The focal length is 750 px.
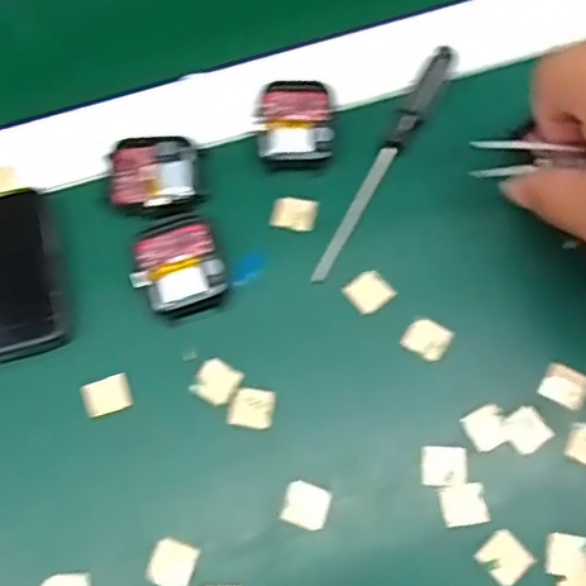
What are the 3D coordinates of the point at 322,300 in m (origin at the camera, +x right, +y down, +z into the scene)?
(0.013, 0.003, 0.334)

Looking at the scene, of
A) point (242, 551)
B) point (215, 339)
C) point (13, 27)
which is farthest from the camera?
point (13, 27)

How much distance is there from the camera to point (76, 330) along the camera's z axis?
0.33 meters

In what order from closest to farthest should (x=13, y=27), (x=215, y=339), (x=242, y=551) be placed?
(x=242, y=551) → (x=215, y=339) → (x=13, y=27)

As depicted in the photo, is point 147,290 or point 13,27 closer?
point 147,290

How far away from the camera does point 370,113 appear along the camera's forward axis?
360mm

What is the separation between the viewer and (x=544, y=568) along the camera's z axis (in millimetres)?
293

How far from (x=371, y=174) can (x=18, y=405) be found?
0.19 m

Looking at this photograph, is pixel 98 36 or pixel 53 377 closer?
pixel 53 377

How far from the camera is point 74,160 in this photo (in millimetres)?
360

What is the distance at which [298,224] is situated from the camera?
34.8 centimetres

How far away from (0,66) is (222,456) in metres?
0.68

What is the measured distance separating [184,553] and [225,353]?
0.271ft

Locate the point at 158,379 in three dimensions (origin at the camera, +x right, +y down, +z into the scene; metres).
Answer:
(-0.058, 0.037, 0.326)

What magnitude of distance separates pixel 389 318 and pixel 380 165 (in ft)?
0.24

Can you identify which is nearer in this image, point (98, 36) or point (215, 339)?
point (215, 339)

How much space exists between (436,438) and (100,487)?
13.9 centimetres

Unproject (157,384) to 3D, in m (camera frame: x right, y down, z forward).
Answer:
(-0.058, 0.039, 0.325)

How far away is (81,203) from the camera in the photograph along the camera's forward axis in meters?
0.35

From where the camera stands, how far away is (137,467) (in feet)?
1.03

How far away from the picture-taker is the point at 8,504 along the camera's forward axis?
1.020ft

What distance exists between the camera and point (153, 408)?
1.058 feet

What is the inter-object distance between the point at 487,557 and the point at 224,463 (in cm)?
11.0
